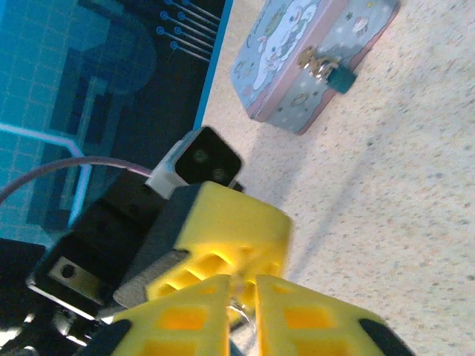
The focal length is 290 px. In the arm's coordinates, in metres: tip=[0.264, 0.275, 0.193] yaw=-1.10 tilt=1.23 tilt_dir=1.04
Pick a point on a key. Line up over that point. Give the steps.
Key: pixel (239, 305)
Spot straight below the gripper: right of the image
Error right in the image ≈ -0.023 m
Error up in the image ≈ -0.003 m
Image right, in the arm's axes = (cos(yaw), sin(yaw)) = (cos(-1.10), sin(-1.10)) = (0.454, -0.891)
Image up, in the arm's axes = (-sin(yaw), cos(yaw)) = (0.891, 0.454)
Move = error right · image right + error up · image up = -0.023 · (0.454, -0.891) + (-0.003) · (0.891, 0.454) = (-0.013, 0.019) m
New position = tip + move = (0.264, 0.275) + (-0.013, 0.019) = (0.251, 0.294) m
Length of the move = √((-0.013)² + 0.019²) = 0.023 m
Lined up to begin with (within 0.02 m)? 0.023 ≥ 0.02, so no
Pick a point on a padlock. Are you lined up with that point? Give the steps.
Padlock: pixel (321, 64)
Spot straight below the gripper: right of the image
Error right in the image ≈ -0.049 m
Error up in the image ≈ 0.228 m
Image right, in the arm's axes = (cos(yaw), sin(yaw)) = (cos(-1.10), sin(-1.10)) = (0.454, -0.891)
Image up, in the arm's axes = (-sin(yaw), cos(yaw)) = (0.891, 0.454)
Move = error right · image right + error up · image up = -0.049 · (0.454, -0.891) + 0.228 · (0.891, 0.454) = (0.181, 0.147) m
New position = tip + move = (0.264, 0.275) + (0.181, 0.147) = (0.445, 0.422) m
Length of the move = √(0.181² + 0.147²) = 0.233 m
Lined up (within 0.02 m)? 0.233 ≥ 0.02, so no
